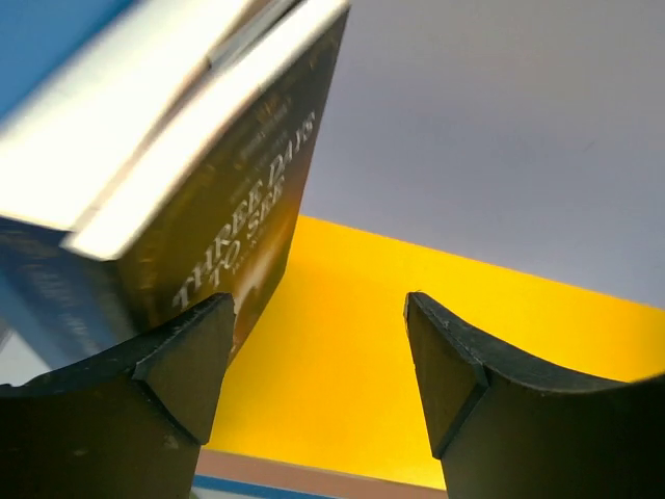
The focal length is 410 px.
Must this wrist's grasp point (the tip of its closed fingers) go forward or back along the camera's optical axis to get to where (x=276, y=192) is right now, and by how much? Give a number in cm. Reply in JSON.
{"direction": "forward", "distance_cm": 2.3}

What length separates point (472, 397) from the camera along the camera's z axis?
3.13 inches

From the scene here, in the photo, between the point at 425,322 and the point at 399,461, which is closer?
the point at 425,322

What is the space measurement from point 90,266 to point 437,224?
0.568 meters

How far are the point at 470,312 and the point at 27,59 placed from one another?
340 mm

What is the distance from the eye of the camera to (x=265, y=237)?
0.640ft

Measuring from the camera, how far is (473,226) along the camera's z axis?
602 mm

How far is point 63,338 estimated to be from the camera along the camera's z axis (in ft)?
0.407

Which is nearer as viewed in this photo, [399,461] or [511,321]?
[399,461]

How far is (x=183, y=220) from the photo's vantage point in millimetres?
100

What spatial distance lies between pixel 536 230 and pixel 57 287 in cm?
61.7

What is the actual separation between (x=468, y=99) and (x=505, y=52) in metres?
0.059

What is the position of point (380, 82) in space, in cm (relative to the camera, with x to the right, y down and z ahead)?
(5.0, -18.9, 44.3)

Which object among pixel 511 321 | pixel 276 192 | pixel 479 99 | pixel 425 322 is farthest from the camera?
pixel 479 99

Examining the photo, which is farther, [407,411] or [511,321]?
[511,321]

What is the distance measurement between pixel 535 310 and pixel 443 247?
0.277 m

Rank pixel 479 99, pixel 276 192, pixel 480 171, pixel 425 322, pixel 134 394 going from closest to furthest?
pixel 134 394
pixel 425 322
pixel 276 192
pixel 479 99
pixel 480 171

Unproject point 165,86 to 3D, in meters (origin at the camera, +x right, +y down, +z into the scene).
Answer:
(-0.044, -0.043, 0.104)

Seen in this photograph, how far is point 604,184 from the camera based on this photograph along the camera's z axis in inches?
20.11

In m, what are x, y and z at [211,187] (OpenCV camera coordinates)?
(-0.032, -0.018, 0.106)

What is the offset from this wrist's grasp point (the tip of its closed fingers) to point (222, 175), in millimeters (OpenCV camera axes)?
(-24, -38, -40)

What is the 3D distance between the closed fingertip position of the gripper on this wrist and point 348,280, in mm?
197

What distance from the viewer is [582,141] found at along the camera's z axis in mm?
469

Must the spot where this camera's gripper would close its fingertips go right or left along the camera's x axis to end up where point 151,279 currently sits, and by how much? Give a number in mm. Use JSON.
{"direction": "left", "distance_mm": 39}

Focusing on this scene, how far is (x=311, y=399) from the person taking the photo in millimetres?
279

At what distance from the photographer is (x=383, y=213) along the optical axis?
604 mm
